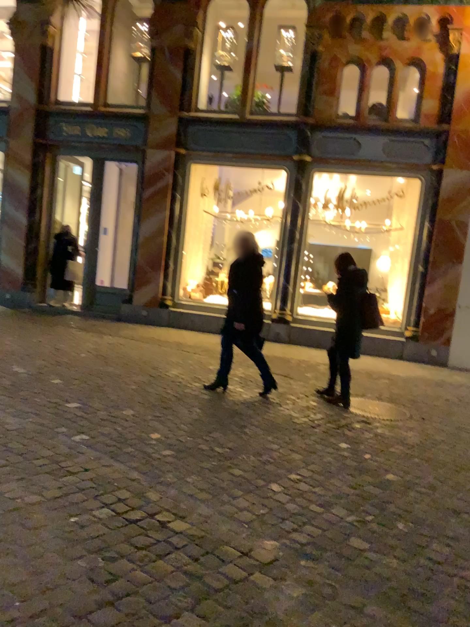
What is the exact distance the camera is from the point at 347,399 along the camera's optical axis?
4.97 metres

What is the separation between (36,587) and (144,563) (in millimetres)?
424

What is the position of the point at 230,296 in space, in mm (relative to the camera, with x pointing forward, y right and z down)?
(4805, -37, -95)

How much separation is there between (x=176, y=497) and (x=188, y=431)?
105 cm

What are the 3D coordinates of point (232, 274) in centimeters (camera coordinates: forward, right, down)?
(482, -1, -30)

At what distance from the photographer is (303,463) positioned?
341 cm

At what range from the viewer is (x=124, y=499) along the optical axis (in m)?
2.67

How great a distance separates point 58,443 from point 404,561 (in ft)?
7.01

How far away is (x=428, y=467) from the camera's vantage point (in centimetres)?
354

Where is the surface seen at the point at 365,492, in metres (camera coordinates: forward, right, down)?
(3.05, 0.77, 1.09)

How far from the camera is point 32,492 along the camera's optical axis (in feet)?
8.63

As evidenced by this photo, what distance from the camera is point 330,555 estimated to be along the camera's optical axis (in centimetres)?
238

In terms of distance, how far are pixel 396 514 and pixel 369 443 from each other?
1087 millimetres

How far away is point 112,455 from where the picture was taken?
3.22 meters

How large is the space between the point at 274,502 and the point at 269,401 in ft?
6.28

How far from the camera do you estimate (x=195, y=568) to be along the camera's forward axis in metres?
2.16

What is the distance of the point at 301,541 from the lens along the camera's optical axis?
8.10ft
